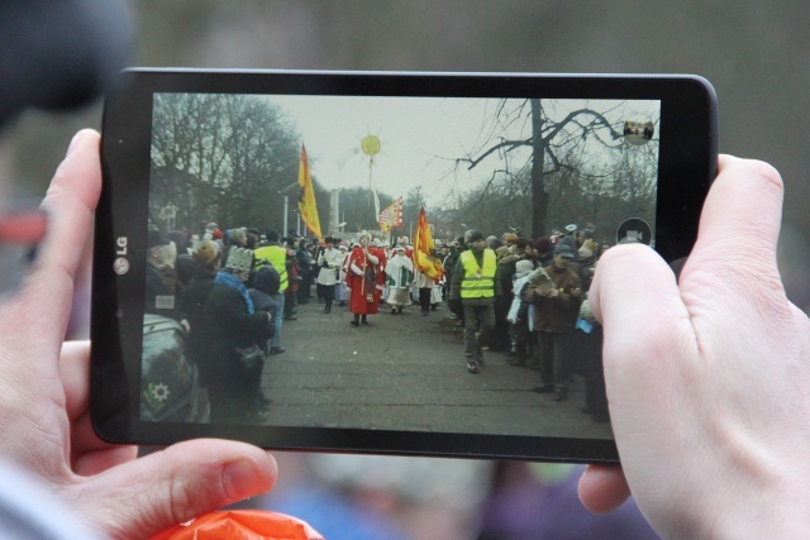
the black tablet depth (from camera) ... 43.8 centimeters
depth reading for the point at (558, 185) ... 43.7 centimeters
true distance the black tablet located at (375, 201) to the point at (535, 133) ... 6.0 centimeters
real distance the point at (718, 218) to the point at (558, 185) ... 6.6 centimeters
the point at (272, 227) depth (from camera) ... 44.2 centimeters
